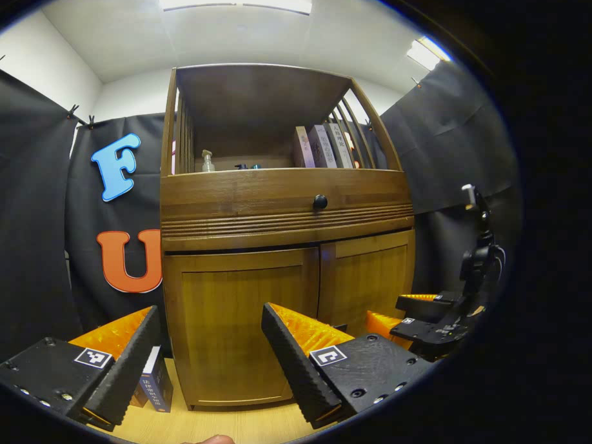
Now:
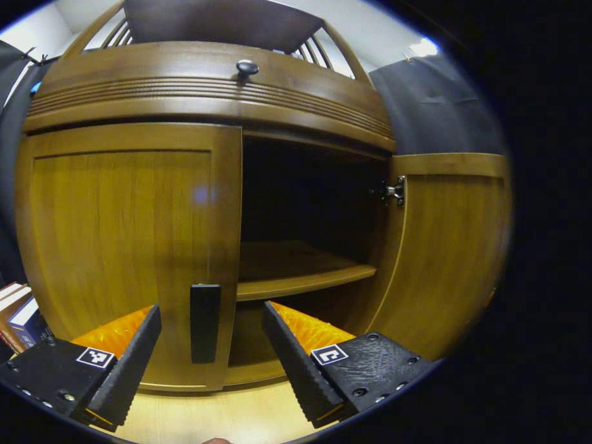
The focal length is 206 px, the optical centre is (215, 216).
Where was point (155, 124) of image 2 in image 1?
[270, 252]
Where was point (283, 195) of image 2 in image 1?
hidden
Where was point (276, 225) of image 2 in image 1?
hidden
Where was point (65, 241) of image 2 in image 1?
[206, 323]
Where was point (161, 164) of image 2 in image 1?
[275, 276]
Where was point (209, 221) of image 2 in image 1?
[302, 302]
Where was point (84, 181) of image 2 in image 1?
[224, 288]
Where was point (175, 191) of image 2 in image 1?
[283, 290]
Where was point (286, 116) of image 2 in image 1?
[342, 232]
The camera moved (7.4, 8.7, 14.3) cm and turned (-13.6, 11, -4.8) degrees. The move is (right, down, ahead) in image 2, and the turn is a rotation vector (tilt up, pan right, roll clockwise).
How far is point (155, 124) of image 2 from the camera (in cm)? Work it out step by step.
In image 1: (270, 252)
Lens distortion: too large to triangulate
Depth ≈ 16.5 cm
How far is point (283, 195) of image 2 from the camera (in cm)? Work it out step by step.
In image 1: hidden, so can't triangulate
Depth ≈ 49.5 cm
